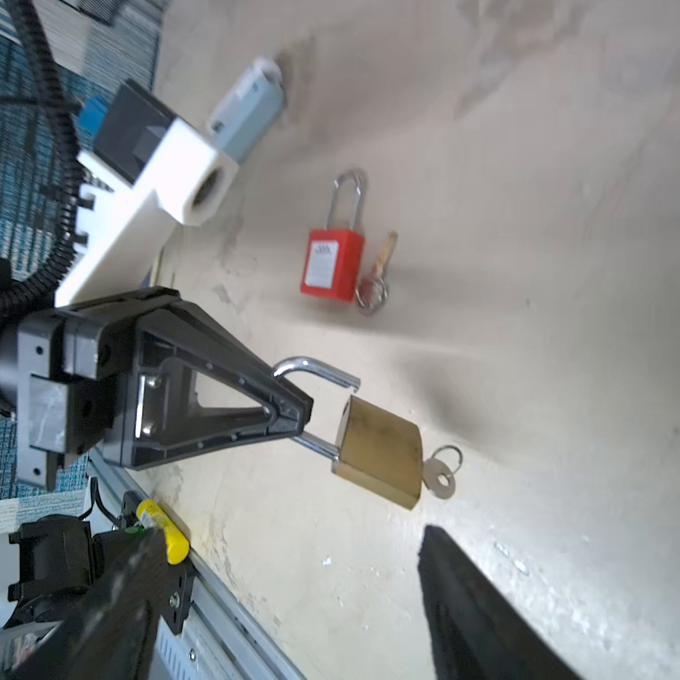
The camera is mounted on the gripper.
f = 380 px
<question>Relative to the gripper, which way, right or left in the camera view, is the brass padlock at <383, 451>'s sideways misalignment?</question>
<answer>right</answer>
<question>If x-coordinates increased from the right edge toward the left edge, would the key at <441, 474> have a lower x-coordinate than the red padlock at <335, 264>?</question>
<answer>yes</answer>
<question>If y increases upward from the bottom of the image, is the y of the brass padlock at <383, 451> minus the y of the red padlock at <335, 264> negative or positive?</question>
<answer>negative</answer>
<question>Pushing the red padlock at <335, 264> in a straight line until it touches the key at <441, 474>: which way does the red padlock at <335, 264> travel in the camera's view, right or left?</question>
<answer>right</answer>
